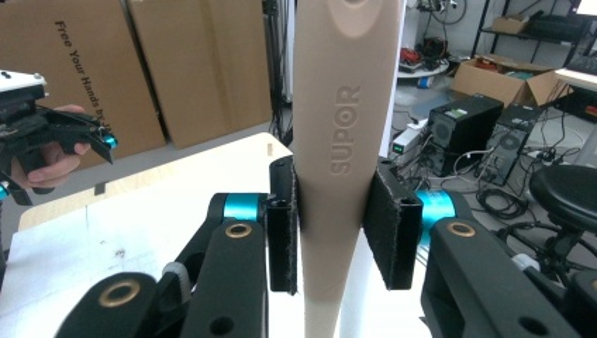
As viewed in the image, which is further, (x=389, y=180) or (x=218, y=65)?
(x=218, y=65)

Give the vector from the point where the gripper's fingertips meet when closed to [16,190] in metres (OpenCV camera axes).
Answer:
(-0.283, 0.015, 0.183)

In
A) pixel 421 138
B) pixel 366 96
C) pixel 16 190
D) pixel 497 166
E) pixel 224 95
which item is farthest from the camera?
pixel 224 95

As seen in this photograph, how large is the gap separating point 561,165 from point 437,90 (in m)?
1.929

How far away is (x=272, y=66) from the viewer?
2.247 m

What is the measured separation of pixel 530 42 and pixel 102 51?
3.222m

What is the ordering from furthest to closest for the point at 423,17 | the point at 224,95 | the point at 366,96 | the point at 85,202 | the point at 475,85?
the point at 423,17
the point at 475,85
the point at 224,95
the point at 85,202
the point at 366,96

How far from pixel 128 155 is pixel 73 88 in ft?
1.693

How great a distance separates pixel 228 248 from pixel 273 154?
732 mm

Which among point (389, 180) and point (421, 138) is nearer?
point (389, 180)

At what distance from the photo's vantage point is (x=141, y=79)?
73.05 inches

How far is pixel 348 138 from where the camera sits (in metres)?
0.079

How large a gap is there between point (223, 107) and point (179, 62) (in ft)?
1.352

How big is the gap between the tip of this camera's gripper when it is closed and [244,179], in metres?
0.596

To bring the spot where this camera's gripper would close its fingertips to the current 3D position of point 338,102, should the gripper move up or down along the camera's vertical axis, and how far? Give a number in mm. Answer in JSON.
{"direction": "up", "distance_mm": 23}

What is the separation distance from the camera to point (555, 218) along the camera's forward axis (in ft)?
3.079

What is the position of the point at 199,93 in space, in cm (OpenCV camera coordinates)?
(-64.6, -48.9, 199.4)

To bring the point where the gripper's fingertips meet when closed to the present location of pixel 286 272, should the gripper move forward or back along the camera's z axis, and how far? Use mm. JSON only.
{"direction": "back", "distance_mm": 32}

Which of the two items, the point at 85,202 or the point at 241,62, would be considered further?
the point at 241,62

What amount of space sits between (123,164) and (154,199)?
158.6 centimetres

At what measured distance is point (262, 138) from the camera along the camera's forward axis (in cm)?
85.5

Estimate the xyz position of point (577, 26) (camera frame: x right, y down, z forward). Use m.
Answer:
(1.955, -0.997, 2.133)

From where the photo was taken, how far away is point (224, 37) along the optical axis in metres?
1.905

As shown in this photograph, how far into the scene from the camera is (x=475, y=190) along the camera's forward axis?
1.653 meters

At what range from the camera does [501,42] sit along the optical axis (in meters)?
2.812

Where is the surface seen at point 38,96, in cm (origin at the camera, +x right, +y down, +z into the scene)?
(-29.0, -8.1, 34.0)

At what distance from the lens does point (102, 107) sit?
1812 millimetres
